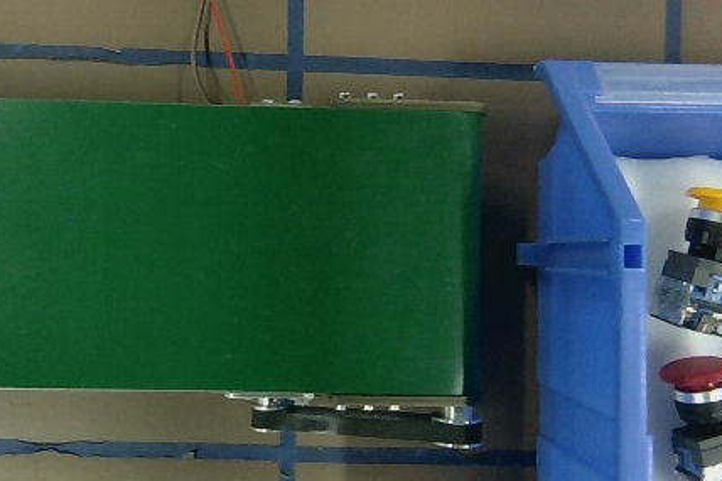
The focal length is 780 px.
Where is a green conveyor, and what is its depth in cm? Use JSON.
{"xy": [107, 240], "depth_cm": 40.7}
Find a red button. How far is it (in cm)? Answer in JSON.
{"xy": [712, 424], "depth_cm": 43.6}
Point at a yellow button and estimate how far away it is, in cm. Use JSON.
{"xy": [719, 254], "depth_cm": 42.8}
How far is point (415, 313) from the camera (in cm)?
41.1
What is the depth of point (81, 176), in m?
0.406
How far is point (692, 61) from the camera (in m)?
0.490
